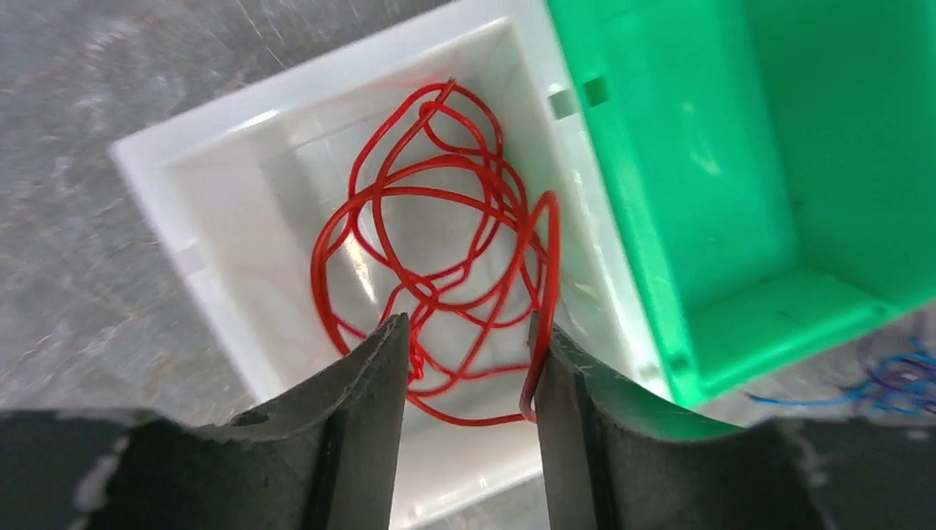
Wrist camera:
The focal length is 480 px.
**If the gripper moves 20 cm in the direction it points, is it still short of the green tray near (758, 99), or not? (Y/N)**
N

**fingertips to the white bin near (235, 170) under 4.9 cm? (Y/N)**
N

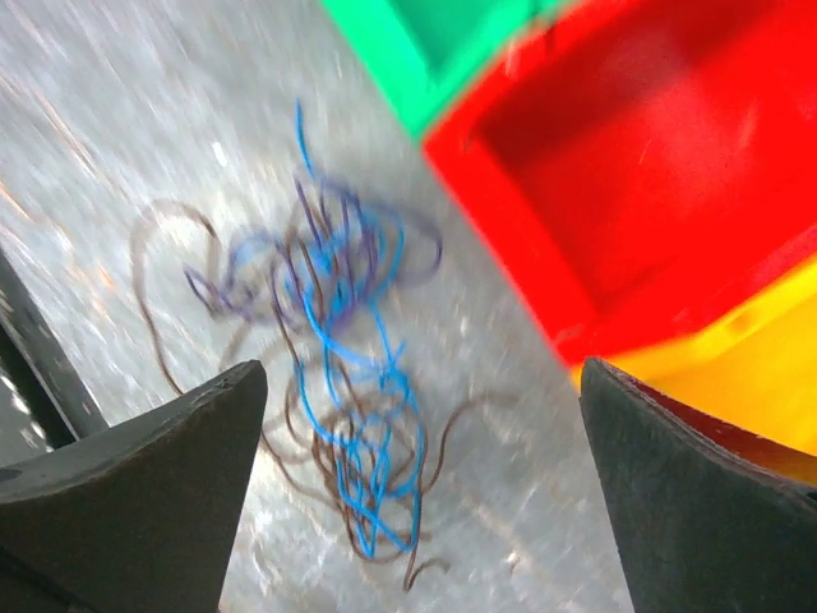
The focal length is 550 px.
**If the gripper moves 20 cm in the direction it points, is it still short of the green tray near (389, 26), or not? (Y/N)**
N

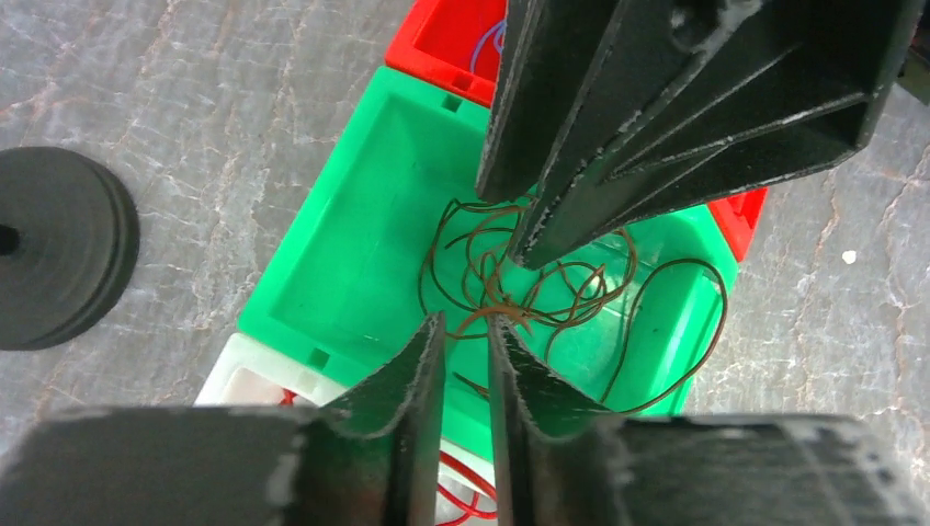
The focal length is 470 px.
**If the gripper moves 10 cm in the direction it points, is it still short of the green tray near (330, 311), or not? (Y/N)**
N

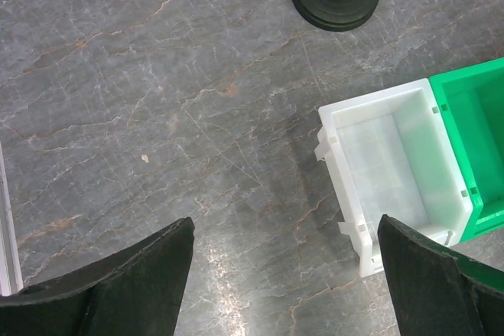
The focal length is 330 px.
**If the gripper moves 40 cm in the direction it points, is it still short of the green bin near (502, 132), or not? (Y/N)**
N

